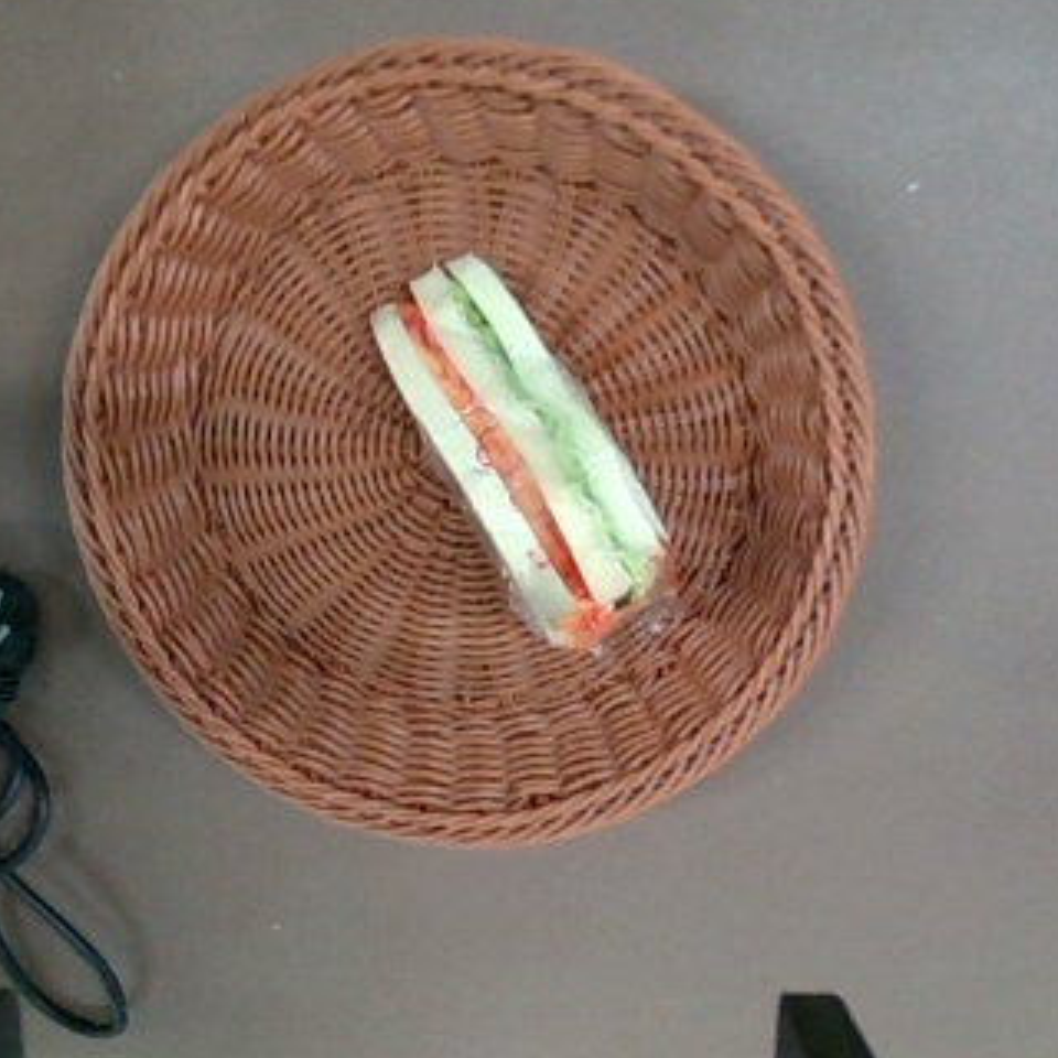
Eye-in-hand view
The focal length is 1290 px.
Length of the straight line joining the round reddish-brown wicker basket located at (x=262, y=616) and the sandwich located at (x=527, y=457), in inches?
Around 6.4 inches.
How much distance separates the camera from the sandwich located at (x=527, y=457), in inches?
Around 16.4 inches.
Find the true width of the round reddish-brown wicker basket located at (x=262, y=616). In inches, please.
Around 11.4 inches.
